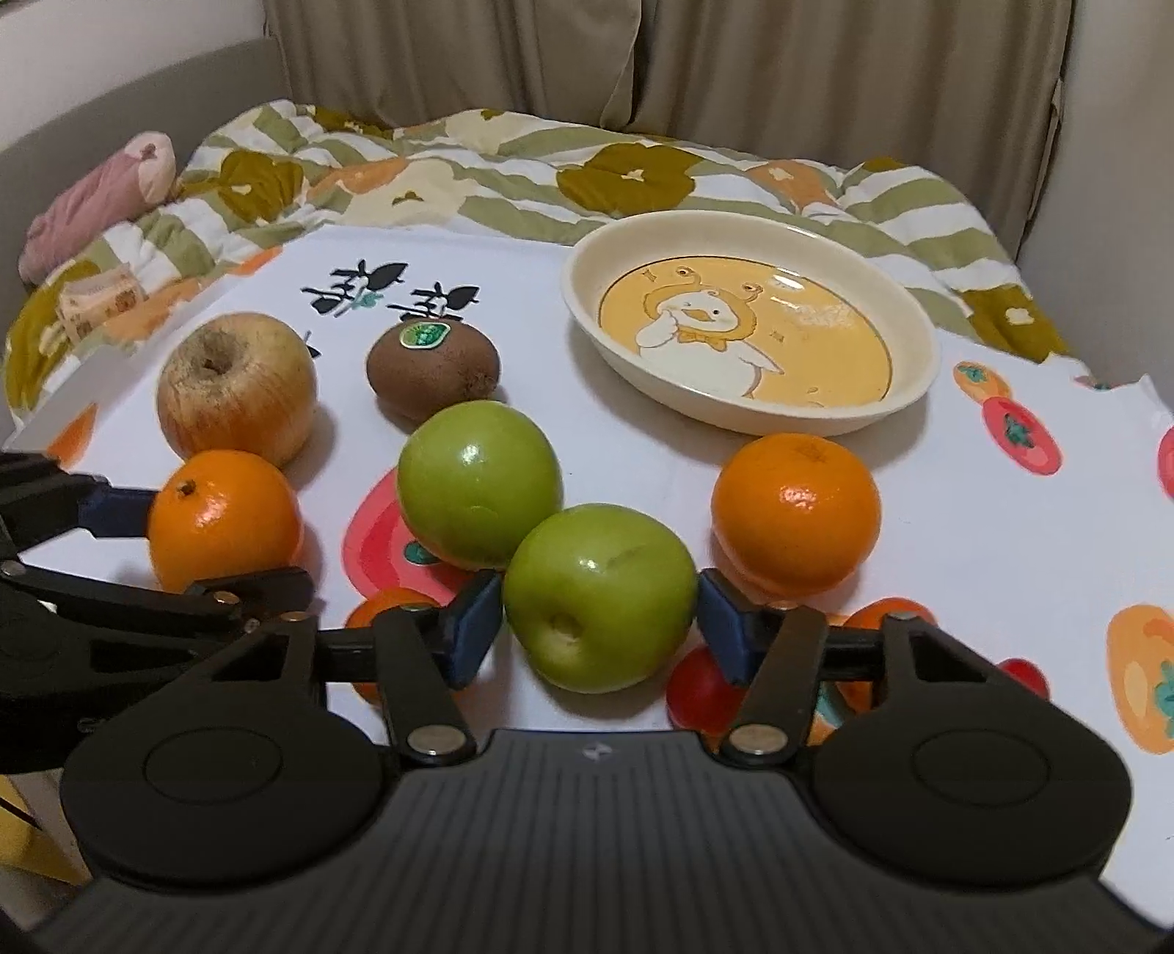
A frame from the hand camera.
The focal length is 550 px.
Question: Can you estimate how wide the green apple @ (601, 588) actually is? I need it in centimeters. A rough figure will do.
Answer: It's about 5 centimeters across.

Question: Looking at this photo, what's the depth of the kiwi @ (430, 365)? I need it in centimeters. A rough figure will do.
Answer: Roughly 21 centimeters from the viewpoint.

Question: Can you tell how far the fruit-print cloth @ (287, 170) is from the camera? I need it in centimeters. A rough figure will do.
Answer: Estimated at 93 centimeters.

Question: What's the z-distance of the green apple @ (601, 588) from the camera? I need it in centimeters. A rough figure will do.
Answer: Approximately 12 centimeters.

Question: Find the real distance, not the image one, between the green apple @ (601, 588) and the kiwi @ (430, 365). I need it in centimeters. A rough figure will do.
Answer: Just about 13 centimeters.

